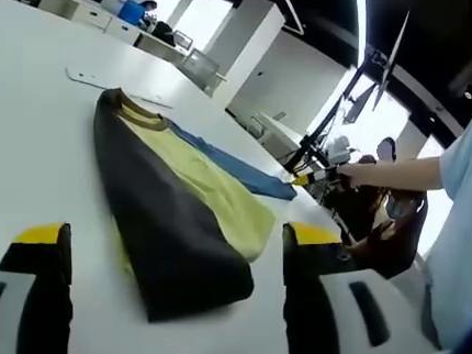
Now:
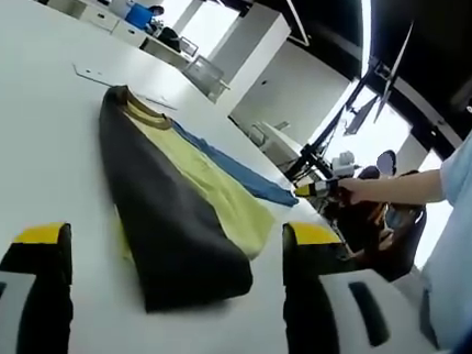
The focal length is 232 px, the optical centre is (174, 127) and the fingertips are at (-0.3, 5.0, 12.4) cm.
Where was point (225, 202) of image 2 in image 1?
[225, 204]
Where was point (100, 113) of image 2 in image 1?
[94, 117]
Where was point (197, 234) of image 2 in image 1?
[195, 240]
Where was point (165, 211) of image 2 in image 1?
[162, 217]
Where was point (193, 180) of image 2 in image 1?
[191, 183]
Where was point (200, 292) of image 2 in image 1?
[200, 300]
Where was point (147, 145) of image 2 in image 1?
[143, 150]
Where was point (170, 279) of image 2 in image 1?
[168, 286]
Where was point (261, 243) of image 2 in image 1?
[262, 244]
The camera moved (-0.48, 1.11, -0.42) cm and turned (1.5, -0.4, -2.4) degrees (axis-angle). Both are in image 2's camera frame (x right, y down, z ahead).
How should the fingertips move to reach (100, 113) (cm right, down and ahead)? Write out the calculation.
In image 1: (94, 117)
Lens distortion: small
Without the rotation = (94, 117) rotated by (-1.5, 0.4, 2.4) degrees = (96, 120)
Disparity in y = 120 - 113 = 7 px, too small to triangulate
Depth ≈ 32.3 cm
Right of the camera ≈ -10.7 cm
Down from the camera ≈ -2.0 cm
From the fingertips = (right, down, depth) - fingertips = (-10.7, -2.0, 32.3) - (-0.3, 5.0, 12.4) = (-10.4, -7.0, 19.9) cm
Between the fingers? no
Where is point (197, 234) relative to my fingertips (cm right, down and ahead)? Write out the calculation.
In image 1: (195, 240)
Lens distortion: too large to triangulate
Depth ≈ 18.6 cm
Right of the camera ≈ 1.9 cm
Down from the camera ≈ 9.3 cm
From the fingertips = (right, down, depth) - fingertips = (1.9, 9.3, 18.6) - (-0.3, 5.0, 12.4) = (2.2, 4.3, 6.2) cm
Between the fingers? no
